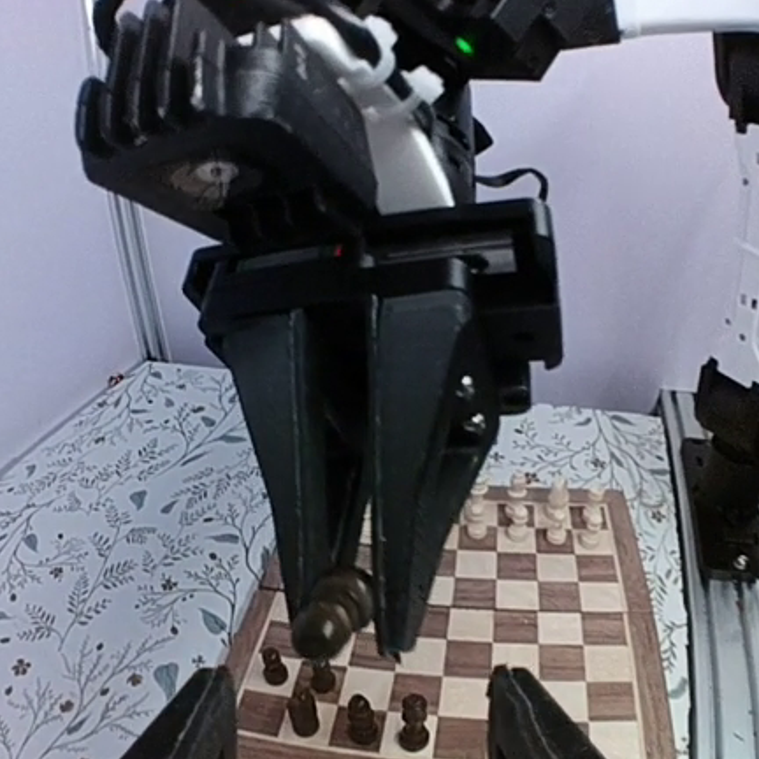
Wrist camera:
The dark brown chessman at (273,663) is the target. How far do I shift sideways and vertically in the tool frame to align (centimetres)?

Left 5 centimetres; down 21 centimetres

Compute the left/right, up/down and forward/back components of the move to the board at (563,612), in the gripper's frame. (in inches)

Right 5 inches; down 8 inches; forward 9 inches

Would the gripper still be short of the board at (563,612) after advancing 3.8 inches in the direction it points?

Yes

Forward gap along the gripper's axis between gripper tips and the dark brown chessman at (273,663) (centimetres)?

17 centimetres

